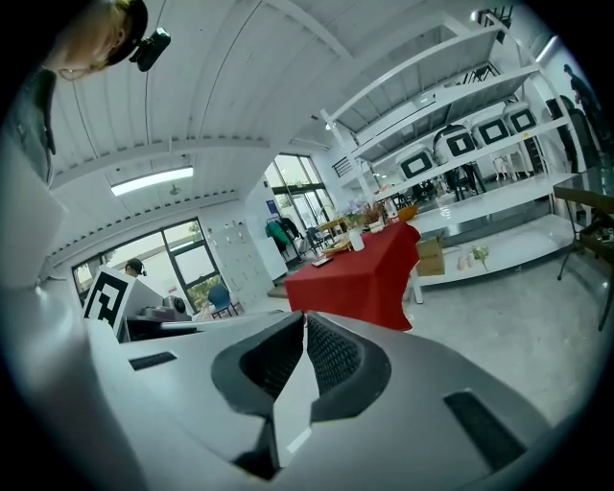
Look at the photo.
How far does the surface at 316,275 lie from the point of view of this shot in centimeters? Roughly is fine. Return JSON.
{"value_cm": 71}
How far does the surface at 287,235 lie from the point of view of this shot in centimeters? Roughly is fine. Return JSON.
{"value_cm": 396}
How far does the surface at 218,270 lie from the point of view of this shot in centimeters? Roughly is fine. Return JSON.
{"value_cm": 324}
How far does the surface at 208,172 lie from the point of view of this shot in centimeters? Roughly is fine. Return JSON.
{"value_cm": 232}
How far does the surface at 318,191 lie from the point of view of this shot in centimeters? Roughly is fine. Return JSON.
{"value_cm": 604}
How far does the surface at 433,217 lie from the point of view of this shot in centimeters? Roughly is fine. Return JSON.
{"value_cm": 108}
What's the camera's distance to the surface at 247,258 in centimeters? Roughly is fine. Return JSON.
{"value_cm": 311}
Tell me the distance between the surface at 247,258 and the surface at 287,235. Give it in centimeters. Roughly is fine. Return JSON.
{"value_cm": 129}
